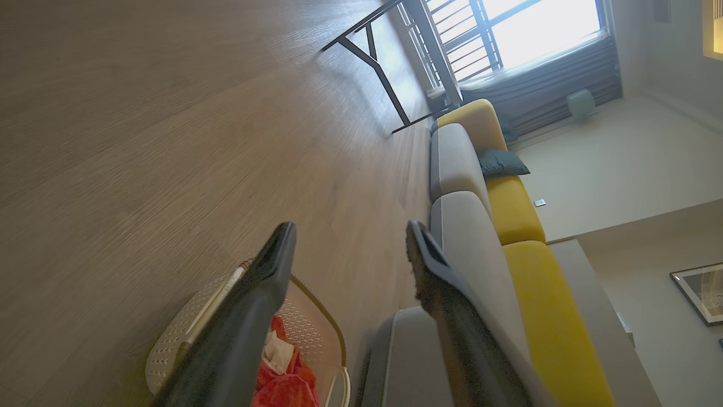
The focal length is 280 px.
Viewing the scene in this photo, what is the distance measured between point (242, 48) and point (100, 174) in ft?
1.84

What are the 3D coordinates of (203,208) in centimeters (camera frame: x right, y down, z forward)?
(-31.1, 2.8, 54.9)

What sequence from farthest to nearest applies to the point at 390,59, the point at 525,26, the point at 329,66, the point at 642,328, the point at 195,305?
1. the point at 525,26
2. the point at 390,59
3. the point at 642,328
4. the point at 329,66
5. the point at 195,305

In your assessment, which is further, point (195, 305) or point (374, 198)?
point (374, 198)

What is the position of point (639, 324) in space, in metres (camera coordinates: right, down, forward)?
(1.808, 0.836, 1.678)

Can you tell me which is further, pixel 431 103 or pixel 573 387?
pixel 431 103

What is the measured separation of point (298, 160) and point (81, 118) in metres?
0.51

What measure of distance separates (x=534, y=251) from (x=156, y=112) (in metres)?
2.09

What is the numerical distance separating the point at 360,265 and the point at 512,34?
3383 millimetres

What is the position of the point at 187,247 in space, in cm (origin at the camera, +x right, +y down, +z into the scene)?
(-31.1, 9.6, 49.8)

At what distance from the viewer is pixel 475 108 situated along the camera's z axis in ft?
8.95

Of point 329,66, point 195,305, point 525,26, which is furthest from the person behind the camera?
point 525,26

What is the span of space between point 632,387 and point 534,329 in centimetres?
50.3

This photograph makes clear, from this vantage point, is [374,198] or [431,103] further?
[431,103]

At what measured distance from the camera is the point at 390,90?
160.4 cm

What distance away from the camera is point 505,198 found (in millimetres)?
2285

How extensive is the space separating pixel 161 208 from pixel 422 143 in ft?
7.06

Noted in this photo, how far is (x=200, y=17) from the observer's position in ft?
2.33

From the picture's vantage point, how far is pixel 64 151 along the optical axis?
392mm

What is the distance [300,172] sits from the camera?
854 millimetres

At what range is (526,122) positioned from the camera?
131.62 inches

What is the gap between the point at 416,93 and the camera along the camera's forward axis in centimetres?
289.1

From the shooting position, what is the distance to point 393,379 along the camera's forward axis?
2.173 feet
